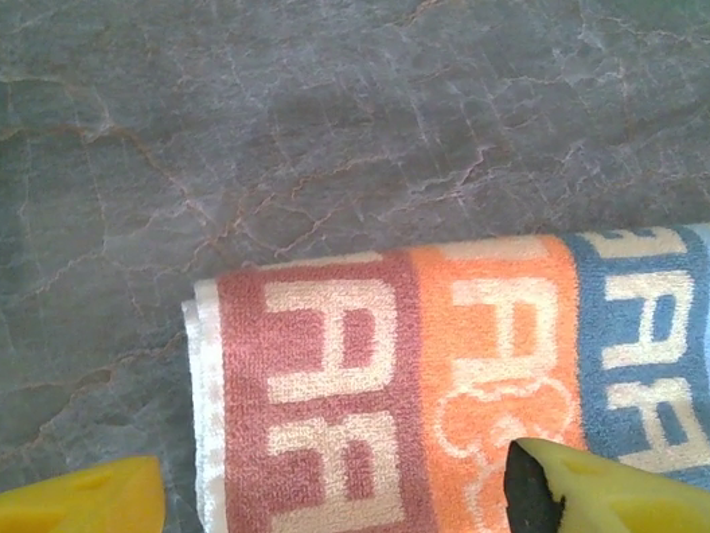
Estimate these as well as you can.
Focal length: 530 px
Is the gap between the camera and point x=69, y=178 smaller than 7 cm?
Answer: Nope.
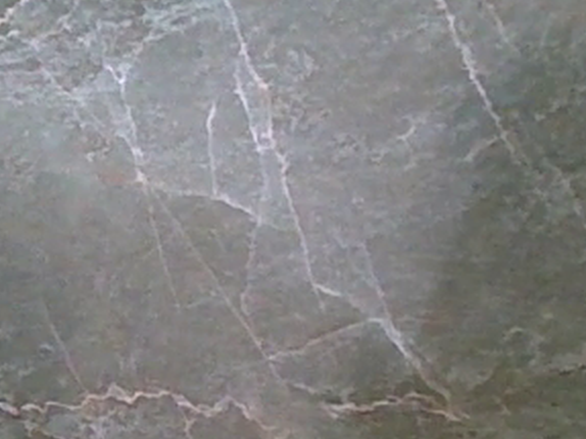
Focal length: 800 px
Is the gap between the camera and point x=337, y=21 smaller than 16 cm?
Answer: Yep.
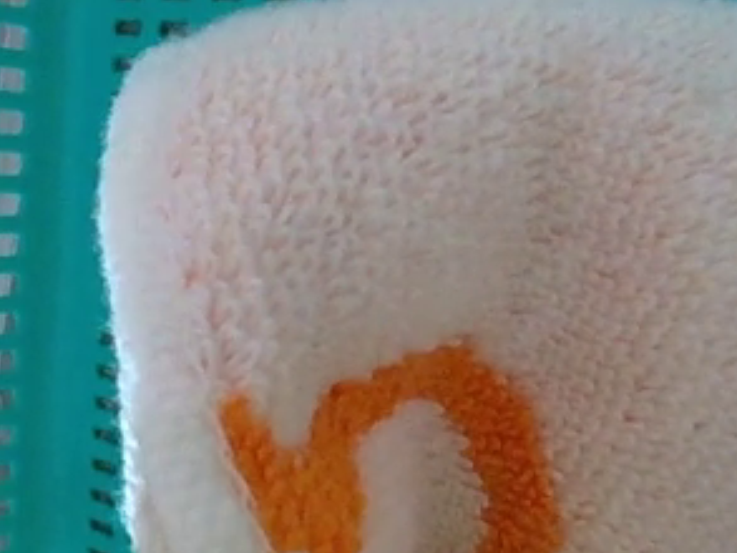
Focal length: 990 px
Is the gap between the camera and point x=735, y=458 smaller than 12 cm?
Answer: Yep.
